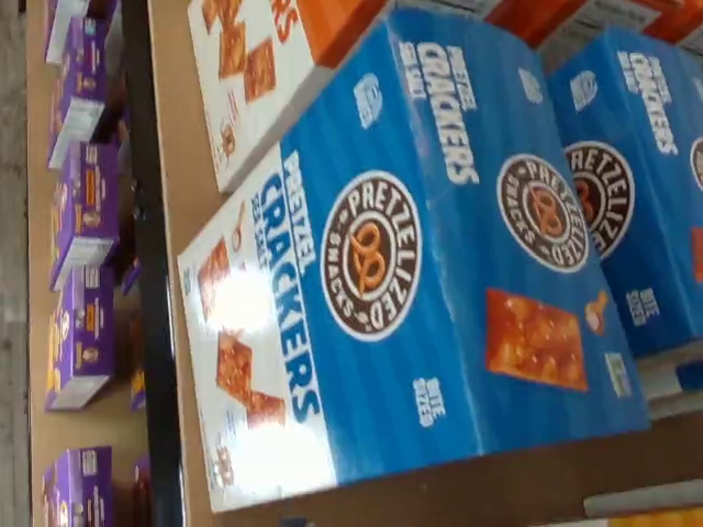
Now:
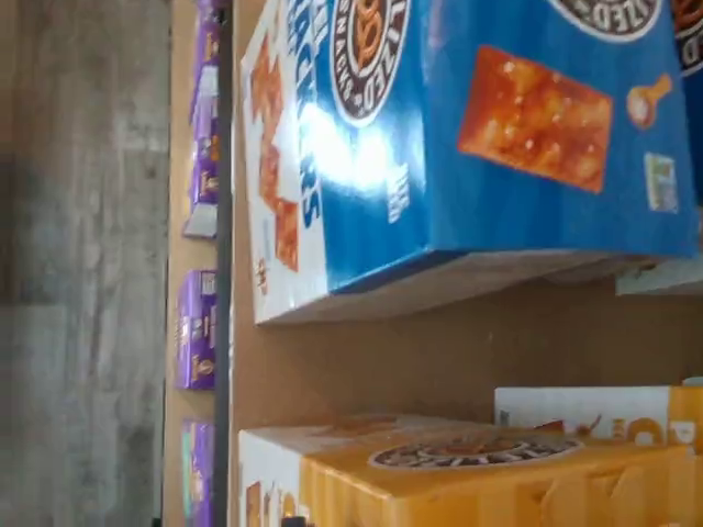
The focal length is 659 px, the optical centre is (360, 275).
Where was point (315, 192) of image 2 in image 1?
[311, 391]
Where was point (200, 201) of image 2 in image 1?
[76, 374]
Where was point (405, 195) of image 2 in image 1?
[440, 405]
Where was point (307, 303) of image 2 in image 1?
[302, 492]
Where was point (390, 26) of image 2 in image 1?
[397, 267]
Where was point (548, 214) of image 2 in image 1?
[558, 413]
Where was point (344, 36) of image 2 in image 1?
[338, 264]
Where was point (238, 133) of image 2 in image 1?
[179, 324]
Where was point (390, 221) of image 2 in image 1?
[422, 425]
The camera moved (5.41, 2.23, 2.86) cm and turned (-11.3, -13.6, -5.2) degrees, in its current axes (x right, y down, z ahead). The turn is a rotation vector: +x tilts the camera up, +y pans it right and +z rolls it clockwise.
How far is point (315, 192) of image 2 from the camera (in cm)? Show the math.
Match in image 1: (311, 391)
Lens distortion: small
Corrected for the turn = (311, 391) rotated by (11.3, 13.6, 5.2) degrees = (464, 262)
Parallax in x = 464 - 315 = 149 px
Pixels from centre = 464 - 360 = 104 px
Depth = (focal length * move right - pixels from centre * move ahead) / parallax = (659 * 5.41 - 104 * 2.86) / 149 = (3565.19 - 297.44) / 149 = 3267.75 / 149 = 21.9 cm
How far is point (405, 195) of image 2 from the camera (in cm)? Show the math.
Match in image 1: (440, 405)
Lens distortion: small
Corrected for the turn = (440, 405) rotated by (11.3, 13.6, 5.2) degrees = (597, 291)
Parallax in x = 597 - 405 = 192 px
Pixels from centre = 597 - 360 = 237 px
Depth = (focal length * move right - pixels from centre * move ahead) / parallax = (659 * 5.41 - 237 * 2.86) / 192 = (3565.19 - 677.82) / 192 = 2887.37 / 192 = 15.0 cm
